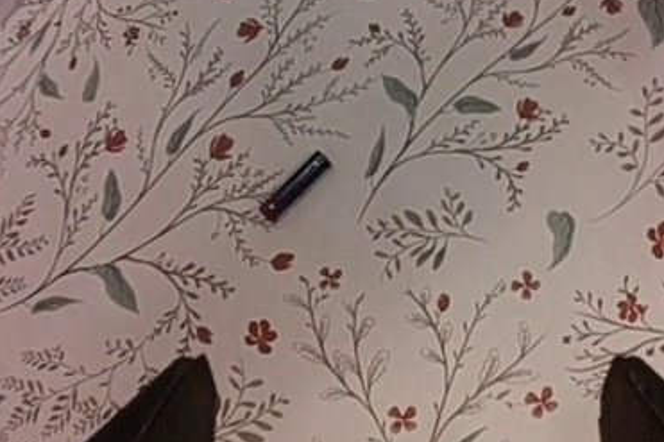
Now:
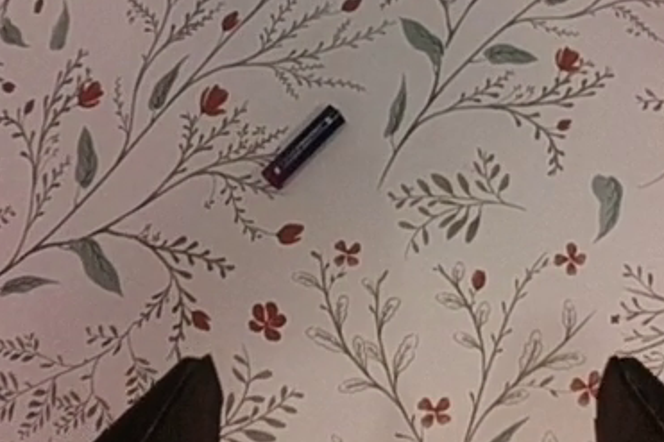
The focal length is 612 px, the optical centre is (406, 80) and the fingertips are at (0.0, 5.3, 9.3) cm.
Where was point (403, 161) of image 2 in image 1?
[380, 199]
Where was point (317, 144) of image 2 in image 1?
[307, 184]
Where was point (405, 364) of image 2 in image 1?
[377, 376]
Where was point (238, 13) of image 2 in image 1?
[244, 71]
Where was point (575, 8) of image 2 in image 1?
[536, 62]
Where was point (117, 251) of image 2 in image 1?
[135, 275]
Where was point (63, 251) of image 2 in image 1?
[89, 275]
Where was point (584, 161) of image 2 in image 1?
[540, 199]
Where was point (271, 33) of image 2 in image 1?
[271, 89]
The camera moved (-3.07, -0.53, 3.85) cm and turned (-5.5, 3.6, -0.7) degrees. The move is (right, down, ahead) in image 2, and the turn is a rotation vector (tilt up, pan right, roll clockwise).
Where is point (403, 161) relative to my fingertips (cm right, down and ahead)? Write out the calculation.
Match in image 1: (380, 199)
Lens distortion: small
Without the rotation = (380, 199) rotated by (5.5, -3.6, 0.7) degrees = (341, 139)
Disparity in x = 341 - 403 = -62 px
Pixels from centre = 341 - 406 = -65 px
Depth = (focal length * move right - pixels from centre * move ahead) / disparity = (612 * (-3.07) - (-65) * 3.85) / (-62) = (-1878.84 - (-250.25)) / (-62) = -1628.59 / (-62) = 26.3 cm
Right of the camera = (x - centre x) * depth / focal length = (403 - 406) * 26.3 / 612 = -0.1 cm
Down from the camera = (y - centre y) * depth / focal length = (161 - 80) * 26.3 / 612 = 3.5 cm
From the fingertips = (right, down, depth) - fingertips = (-0.1, 3.5, 26.3) - (0.0, 5.3, 9.3) = (-0.1, -1.8, 17.0) cm
Between the fingers? no
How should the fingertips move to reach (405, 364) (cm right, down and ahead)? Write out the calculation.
Match in image 1: (377, 376)
Lens distortion: large, but it mostly cancels out here
Without the rotation = (377, 376) rotated by (5.5, -3.6, 0.7) degrees = (337, 307)
Disparity in x = 337 - 405 = -68 px
Pixels from centre = 337 - 406 = -69 px
Depth = (focal length * move right - pixels from centre * move ahead) / disparity = (612 * (-3.07) - (-69) * 3.85) / (-68) = (-1878.84 - (-265.65)) / (-68) = -1613.19 / (-68) = 23.7 cm
Right of the camera ~ -0.1 cm
Down from the camera ~ 11.9 cm
From the fingertips = (right, down, depth) - fingertips = (-0.1, 11.9, 23.7) - (0.0, 5.3, 9.3) = (-0.1, 6.6, 14.4) cm
Between the fingers? no
